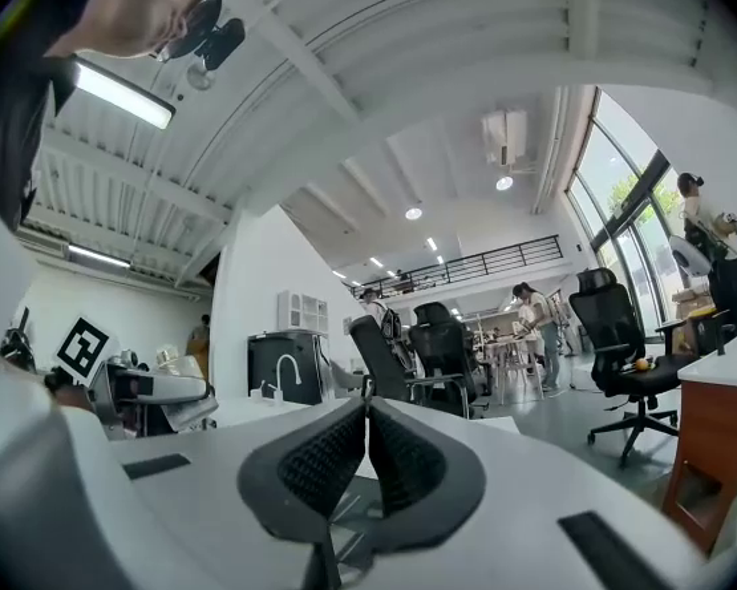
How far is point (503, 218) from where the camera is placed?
18.278 feet

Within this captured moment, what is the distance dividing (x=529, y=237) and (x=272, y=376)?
729.1 cm

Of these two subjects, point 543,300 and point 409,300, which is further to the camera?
point 409,300

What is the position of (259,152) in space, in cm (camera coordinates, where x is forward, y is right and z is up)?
(148.5, -98.2, 129.6)

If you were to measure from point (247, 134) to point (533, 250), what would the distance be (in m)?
7.028

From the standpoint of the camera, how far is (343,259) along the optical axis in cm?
823.9

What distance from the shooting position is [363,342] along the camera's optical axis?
1.116 meters

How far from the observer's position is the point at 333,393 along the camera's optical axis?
1.785m

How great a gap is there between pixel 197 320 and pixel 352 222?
20.228 ft

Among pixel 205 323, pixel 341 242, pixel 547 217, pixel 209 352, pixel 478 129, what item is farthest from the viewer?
pixel 341 242

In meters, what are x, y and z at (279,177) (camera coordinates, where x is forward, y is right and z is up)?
(1.647, -0.825, 1.096)

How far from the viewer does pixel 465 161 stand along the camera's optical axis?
4793 millimetres

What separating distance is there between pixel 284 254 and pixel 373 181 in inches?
167.33

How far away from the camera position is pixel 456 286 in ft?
19.735

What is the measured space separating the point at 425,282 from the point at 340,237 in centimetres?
391.2

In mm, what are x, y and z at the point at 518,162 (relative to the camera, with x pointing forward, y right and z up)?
(4107, 4001, 3600)

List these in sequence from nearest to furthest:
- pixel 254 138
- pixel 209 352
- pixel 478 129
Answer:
pixel 254 138 < pixel 209 352 < pixel 478 129

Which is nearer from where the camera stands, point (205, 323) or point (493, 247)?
point (205, 323)

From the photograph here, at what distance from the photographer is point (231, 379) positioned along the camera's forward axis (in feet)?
4.748

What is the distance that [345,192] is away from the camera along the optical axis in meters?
6.437

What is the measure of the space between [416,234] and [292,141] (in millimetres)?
6088

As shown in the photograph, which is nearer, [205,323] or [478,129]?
[205,323]

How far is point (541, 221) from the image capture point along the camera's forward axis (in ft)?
16.289
